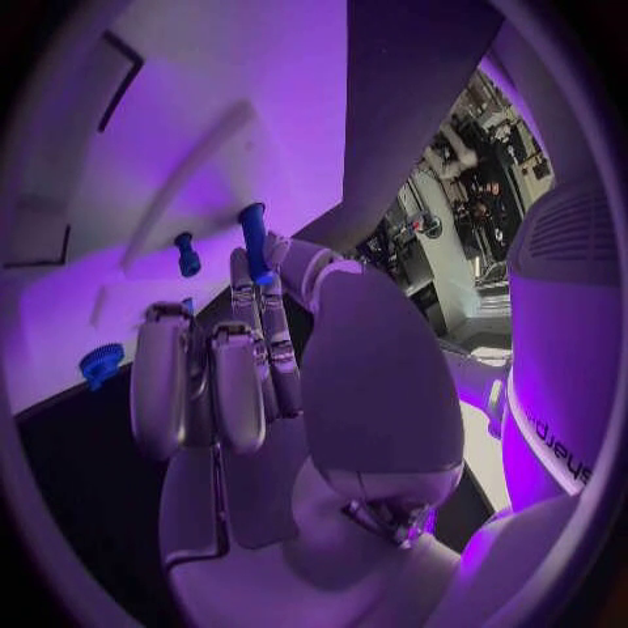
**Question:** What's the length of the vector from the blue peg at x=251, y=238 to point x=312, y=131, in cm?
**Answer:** 6.9 centimeters

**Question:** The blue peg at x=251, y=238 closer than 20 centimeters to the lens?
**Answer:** Yep

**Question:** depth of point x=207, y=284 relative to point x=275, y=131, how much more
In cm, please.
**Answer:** 10.5 centimeters

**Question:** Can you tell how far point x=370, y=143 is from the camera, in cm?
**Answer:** 12.4 centimeters

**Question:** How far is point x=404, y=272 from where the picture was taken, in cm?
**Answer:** 128.9 centimeters

